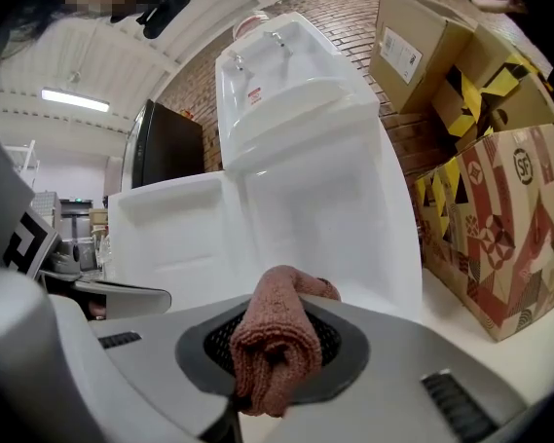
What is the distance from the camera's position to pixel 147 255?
0.259 meters

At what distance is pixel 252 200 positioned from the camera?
0.292 metres

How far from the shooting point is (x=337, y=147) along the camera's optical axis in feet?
0.762

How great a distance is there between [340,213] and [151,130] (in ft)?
2.931

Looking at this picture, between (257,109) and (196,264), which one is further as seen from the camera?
(196,264)

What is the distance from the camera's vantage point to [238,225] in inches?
10.90

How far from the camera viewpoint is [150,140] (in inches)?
20.04

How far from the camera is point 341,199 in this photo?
372mm

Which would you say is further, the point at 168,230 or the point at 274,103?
the point at 168,230

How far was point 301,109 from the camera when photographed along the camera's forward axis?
0.187 metres

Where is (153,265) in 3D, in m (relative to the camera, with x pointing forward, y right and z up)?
(0.261, -0.270, -0.100)

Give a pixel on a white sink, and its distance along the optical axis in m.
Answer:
(322,217), 0.397 m

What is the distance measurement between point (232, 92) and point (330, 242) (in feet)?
1.514

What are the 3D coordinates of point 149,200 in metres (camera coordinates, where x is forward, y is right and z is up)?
(0.254, -0.274, 0.043)

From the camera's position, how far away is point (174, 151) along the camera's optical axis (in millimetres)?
640

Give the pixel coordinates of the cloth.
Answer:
(276,350)

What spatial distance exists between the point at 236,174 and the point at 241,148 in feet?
0.197

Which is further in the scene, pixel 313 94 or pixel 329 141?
pixel 329 141

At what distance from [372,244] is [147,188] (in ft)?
1.737
